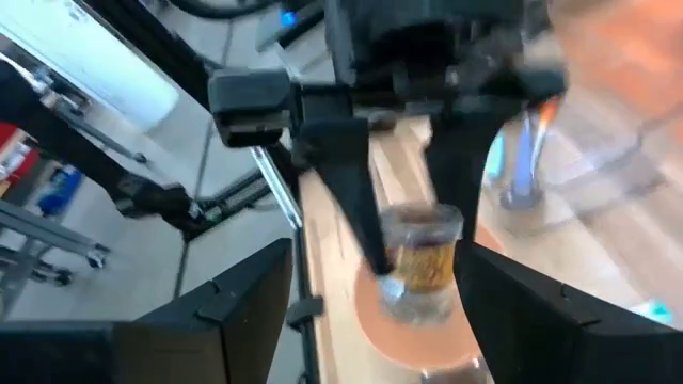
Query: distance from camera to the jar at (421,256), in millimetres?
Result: 156 millimetres from the camera.
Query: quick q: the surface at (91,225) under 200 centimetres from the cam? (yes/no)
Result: No
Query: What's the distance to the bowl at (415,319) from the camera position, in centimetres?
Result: About 16.9 centimetres from the camera.
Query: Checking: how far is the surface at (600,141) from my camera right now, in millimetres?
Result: About 370 millimetres from the camera.
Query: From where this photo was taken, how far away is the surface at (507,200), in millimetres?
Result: 390 millimetres from the camera.
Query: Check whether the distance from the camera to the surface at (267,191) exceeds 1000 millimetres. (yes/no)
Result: No
